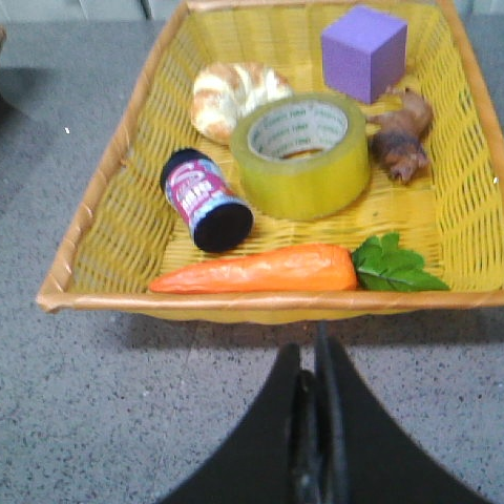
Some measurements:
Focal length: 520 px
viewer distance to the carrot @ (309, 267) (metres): 0.33
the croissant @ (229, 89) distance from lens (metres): 0.47
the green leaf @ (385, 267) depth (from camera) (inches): 13
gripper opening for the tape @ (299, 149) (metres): 0.10
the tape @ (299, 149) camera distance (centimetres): 47
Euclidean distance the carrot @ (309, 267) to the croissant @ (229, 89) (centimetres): 22
